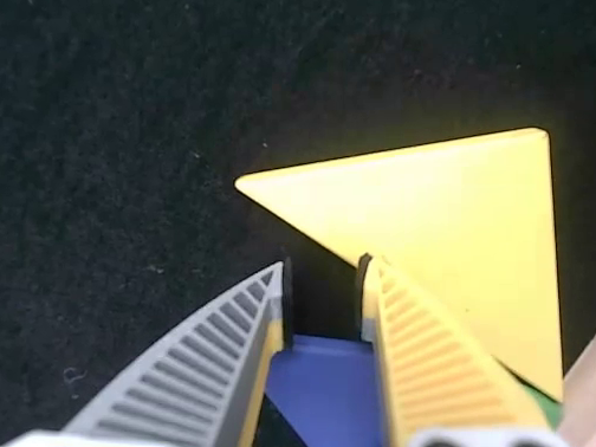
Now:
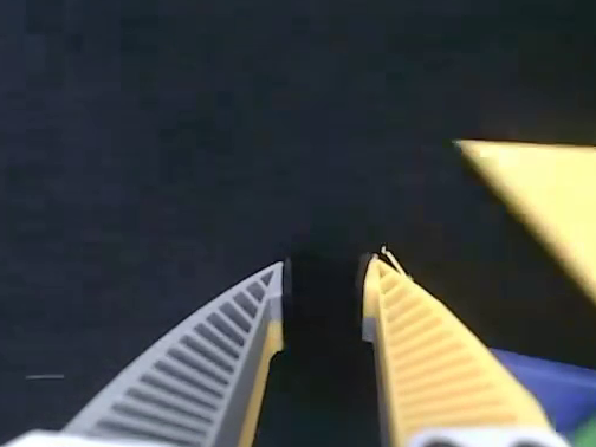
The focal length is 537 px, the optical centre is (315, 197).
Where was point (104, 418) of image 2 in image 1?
on the gripper
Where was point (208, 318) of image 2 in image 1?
on the gripper
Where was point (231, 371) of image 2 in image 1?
on the gripper
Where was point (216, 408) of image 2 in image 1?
on the gripper
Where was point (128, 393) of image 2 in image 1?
on the gripper
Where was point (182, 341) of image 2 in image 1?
on the gripper
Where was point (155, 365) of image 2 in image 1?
on the gripper
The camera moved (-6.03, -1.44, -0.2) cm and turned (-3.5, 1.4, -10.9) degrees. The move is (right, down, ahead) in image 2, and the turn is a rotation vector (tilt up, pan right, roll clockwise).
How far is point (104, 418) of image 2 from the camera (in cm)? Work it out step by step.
In image 1: it moves with the camera, so can't triangulate
Depth by eye ≈ 8.0 cm
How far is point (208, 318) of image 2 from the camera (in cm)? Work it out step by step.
In image 1: it moves with the camera, so can't triangulate
Depth by eye ≈ 10.3 cm
